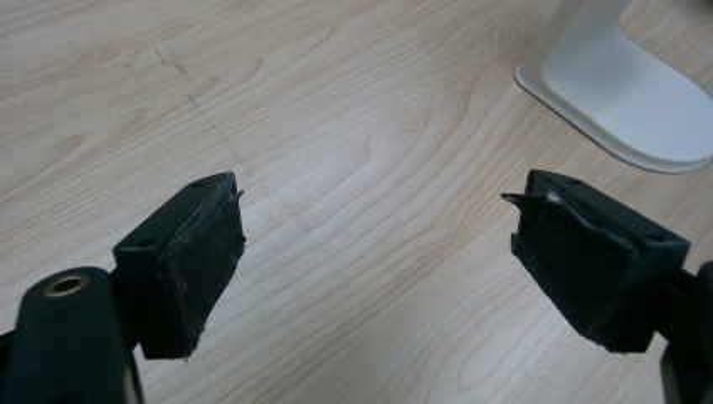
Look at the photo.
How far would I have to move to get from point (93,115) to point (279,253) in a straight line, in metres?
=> Somewhere around 0.140 metres.
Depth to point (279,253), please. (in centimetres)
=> Looks like 18.1 centimetres.
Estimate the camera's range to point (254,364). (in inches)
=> It's 6.1 inches away.
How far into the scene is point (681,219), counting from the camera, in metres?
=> Its depth is about 0.216 metres.
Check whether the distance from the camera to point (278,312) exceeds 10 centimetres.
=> yes
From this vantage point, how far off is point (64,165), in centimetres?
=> It's about 19.2 centimetres away.
